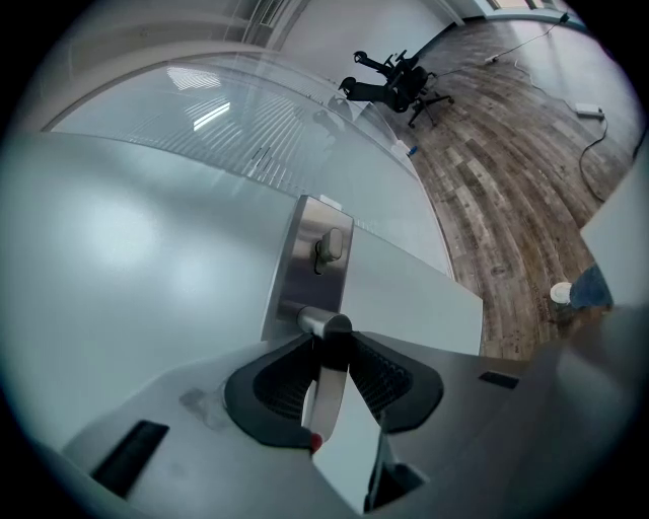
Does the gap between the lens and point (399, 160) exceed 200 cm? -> no
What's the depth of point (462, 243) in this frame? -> 82.6 cm
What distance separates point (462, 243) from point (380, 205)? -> 70.3 cm
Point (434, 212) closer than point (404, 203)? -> no
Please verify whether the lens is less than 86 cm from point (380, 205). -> yes
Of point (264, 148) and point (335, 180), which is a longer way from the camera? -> point (335, 180)
